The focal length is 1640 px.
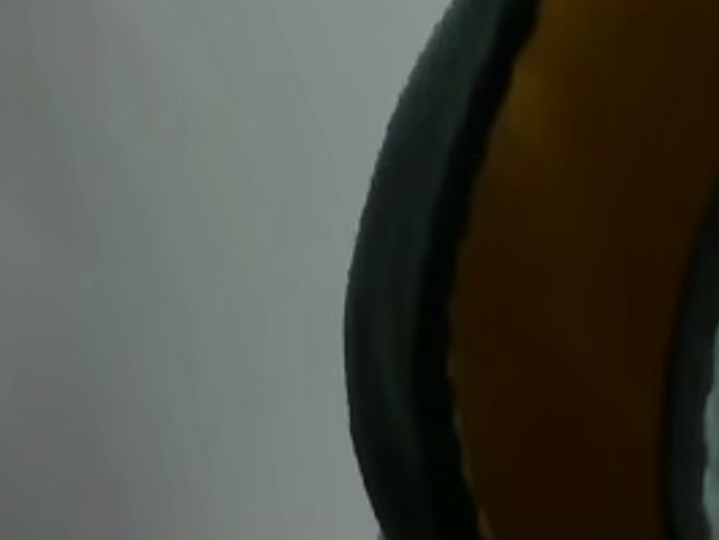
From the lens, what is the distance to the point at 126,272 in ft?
1.946

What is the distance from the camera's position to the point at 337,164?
581 mm

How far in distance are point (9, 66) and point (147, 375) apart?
0.121 meters

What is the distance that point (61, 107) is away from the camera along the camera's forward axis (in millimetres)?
576

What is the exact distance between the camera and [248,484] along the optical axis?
0.616 m

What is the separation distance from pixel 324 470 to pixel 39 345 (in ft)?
0.372

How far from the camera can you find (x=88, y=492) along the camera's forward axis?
0.618 meters

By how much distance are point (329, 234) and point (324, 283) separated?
1.8cm

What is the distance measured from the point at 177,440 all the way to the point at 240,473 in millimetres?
26

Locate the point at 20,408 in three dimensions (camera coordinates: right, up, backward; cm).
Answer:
(-12.4, -5.1, -60.9)

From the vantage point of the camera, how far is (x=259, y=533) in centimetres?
62.2

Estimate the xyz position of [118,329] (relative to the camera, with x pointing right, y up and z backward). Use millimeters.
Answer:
(-87, -22, -600)

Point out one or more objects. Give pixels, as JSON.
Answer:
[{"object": "towel", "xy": [652, 313]}]

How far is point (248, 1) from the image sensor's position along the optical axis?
565 mm

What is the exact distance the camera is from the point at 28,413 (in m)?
0.609
